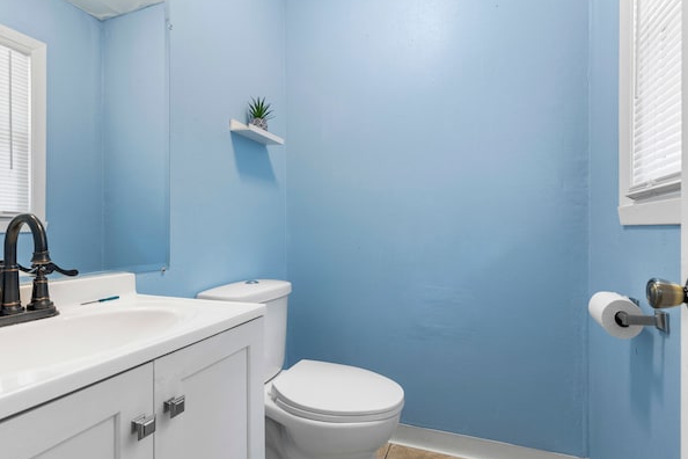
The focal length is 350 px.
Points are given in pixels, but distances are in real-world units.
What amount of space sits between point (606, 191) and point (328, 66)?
4.48 feet

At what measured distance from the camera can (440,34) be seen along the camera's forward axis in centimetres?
158

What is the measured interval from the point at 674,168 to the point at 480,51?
101 centimetres

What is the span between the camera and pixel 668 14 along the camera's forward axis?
814 millimetres

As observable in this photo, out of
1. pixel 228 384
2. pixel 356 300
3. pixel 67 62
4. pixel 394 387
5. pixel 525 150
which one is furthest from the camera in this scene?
pixel 356 300

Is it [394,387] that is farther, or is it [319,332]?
[319,332]

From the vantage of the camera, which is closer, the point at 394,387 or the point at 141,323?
the point at 141,323

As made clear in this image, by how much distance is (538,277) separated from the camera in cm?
145

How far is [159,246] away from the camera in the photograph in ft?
3.86

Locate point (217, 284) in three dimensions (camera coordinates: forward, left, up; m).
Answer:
(1.39, 0.50, -0.22)

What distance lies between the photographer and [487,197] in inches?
59.7

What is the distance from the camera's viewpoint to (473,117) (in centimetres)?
154

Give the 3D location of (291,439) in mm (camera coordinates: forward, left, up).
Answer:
(1212, 183, -735)

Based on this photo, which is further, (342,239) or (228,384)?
(342,239)

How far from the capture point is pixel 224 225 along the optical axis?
1.44 metres

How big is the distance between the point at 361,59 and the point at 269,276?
1.17 m

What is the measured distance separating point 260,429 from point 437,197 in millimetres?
1156

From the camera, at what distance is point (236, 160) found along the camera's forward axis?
152 centimetres

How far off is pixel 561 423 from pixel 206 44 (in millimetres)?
2101

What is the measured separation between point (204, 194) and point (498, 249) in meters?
1.24

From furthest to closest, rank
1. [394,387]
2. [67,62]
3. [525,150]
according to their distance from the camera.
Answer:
[525,150] > [394,387] > [67,62]

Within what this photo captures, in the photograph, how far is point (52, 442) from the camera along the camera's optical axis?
47cm

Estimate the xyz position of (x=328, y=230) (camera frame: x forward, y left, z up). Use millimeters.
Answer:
(1789, 79, -4)
